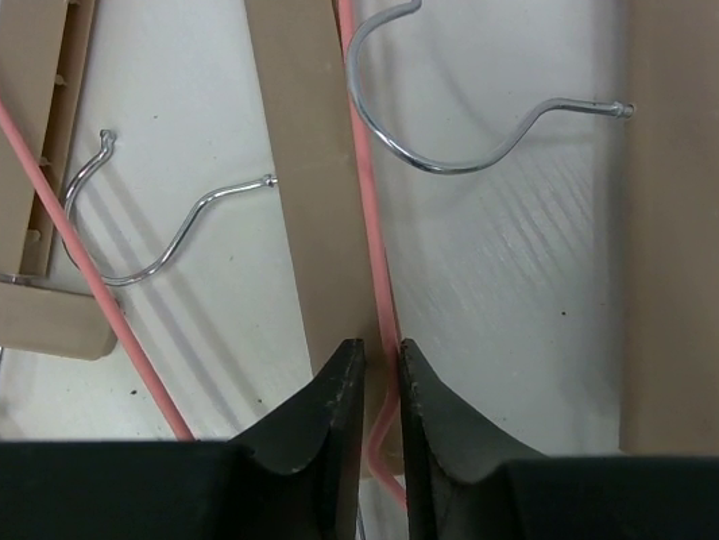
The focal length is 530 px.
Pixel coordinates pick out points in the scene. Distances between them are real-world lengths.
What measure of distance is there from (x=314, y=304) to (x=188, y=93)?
0.085m

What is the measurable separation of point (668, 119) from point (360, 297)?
0.319 feet

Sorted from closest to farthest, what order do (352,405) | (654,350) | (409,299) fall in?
(352,405), (654,350), (409,299)

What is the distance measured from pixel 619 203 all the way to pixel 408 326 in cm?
7.4

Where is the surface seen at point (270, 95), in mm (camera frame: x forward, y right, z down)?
(160, -27, -52)

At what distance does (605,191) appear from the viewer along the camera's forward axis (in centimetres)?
15.7

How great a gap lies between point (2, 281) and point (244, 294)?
0.078 meters

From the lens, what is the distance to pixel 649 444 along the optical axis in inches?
5.40

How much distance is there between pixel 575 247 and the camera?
0.158m

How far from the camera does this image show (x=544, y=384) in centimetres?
15.7

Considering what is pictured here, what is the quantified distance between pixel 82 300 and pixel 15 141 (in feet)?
0.185

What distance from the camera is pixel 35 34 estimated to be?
17.5cm

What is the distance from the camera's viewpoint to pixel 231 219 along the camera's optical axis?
174 millimetres

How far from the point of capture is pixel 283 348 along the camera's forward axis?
6.67 inches

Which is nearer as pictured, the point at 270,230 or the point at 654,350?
the point at 654,350

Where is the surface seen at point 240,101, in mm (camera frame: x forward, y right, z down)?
(176, -39, -55)

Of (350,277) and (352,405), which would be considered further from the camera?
(350,277)

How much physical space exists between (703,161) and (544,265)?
0.050 m

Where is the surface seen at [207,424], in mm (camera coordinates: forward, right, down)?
(172, -50, 50)

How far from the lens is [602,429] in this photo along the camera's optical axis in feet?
0.504

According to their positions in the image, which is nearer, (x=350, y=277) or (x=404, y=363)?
(x=404, y=363)

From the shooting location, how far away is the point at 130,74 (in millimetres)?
182

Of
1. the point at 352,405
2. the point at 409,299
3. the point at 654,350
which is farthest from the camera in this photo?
the point at 409,299
